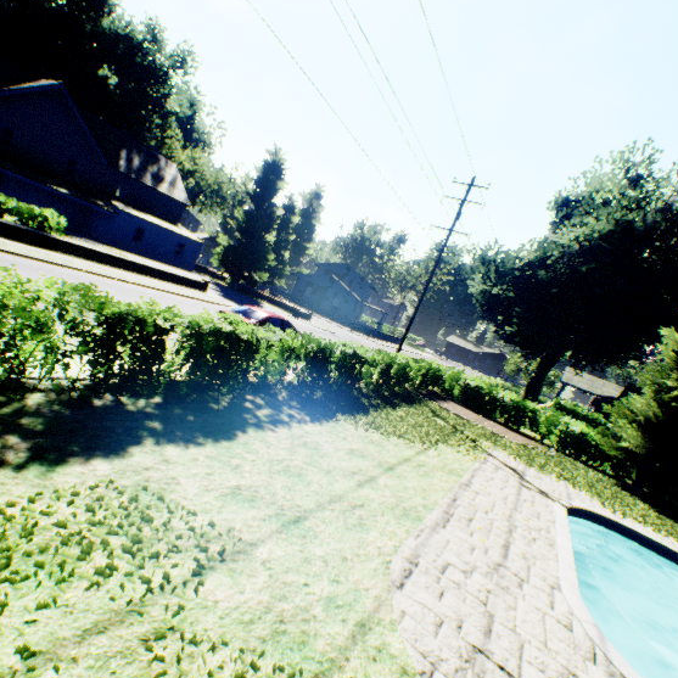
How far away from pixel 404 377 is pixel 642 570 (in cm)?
1110

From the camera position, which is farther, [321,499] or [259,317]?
[259,317]

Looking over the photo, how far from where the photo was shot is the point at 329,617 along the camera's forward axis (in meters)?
4.04

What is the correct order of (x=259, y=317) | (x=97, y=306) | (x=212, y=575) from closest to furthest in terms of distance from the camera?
(x=212, y=575), (x=97, y=306), (x=259, y=317)

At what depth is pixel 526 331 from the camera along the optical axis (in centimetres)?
3567

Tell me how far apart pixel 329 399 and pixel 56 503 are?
9.25m

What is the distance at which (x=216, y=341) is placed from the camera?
802 cm

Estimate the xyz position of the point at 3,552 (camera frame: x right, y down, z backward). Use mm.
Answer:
(-2941, 1867, -3195)

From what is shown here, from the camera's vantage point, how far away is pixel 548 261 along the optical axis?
32463 millimetres

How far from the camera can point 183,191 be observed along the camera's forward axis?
47.1m

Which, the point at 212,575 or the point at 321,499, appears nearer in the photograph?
the point at 212,575

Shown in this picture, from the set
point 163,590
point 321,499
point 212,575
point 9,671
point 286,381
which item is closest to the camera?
point 9,671

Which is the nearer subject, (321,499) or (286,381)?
(321,499)

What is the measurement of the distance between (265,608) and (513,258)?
1516 inches

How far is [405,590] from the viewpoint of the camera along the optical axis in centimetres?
498

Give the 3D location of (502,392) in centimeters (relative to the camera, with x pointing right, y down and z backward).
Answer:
(994, 335, -2427)

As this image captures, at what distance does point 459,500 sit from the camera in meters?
8.84

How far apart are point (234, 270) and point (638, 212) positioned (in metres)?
37.0

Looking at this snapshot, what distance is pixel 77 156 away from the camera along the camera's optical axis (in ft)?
117

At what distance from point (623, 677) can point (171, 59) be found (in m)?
64.7

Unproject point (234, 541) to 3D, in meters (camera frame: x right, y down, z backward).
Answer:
(-1.28, 2.46, -4.57)

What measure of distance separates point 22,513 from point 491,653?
5.39 metres

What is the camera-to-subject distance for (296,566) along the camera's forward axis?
15.0 feet
